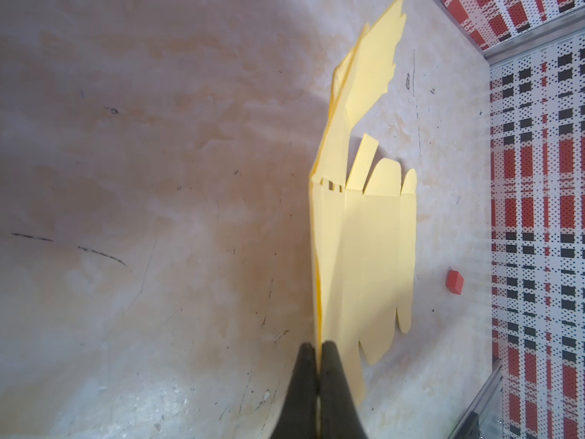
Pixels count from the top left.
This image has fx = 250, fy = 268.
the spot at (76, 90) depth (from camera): 14 cm
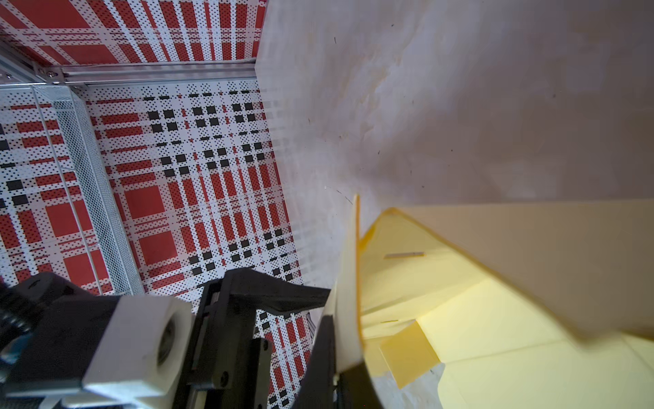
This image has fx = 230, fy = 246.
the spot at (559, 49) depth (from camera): 10 cm
